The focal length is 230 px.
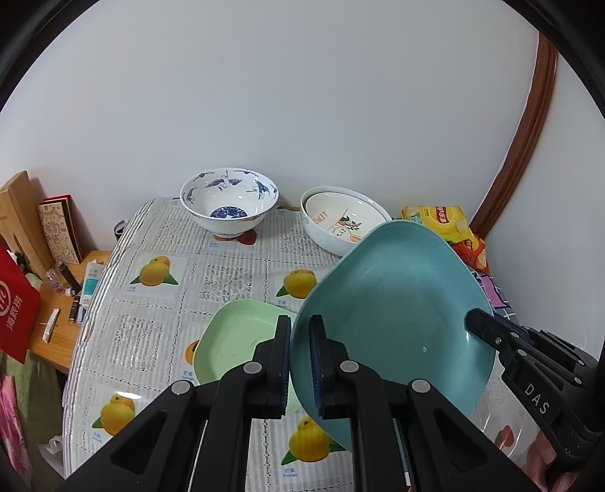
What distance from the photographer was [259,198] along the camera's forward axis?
45.5 centimetres

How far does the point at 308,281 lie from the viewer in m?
0.383

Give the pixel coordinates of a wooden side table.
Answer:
(56, 322)

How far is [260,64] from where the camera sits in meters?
0.312

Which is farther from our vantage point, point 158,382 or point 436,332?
point 158,382

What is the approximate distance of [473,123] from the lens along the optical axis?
0.393 meters

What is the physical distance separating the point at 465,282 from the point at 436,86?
494 millimetres

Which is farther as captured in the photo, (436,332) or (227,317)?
(227,317)

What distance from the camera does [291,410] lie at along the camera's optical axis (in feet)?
0.803

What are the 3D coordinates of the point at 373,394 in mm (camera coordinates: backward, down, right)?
(-63, 41, 23)

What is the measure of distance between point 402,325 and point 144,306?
1.099 feet

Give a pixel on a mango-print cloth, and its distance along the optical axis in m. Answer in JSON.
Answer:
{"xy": [159, 302], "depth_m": 0.300}

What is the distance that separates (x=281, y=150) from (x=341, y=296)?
1.347ft

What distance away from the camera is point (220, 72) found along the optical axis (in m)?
0.312

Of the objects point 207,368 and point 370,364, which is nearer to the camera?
point 370,364

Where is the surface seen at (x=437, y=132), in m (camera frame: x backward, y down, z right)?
(-0.425, -0.317, 0.336)

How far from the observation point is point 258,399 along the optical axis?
0.067 m

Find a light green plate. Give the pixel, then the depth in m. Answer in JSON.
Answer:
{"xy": [235, 337], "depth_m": 0.285}

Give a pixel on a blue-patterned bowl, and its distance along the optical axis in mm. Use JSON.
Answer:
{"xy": [228, 200], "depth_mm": 462}

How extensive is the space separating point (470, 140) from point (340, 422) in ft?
2.245

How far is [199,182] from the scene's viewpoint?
1.350 feet

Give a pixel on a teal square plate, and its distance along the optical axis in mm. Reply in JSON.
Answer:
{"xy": [396, 314], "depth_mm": 144}
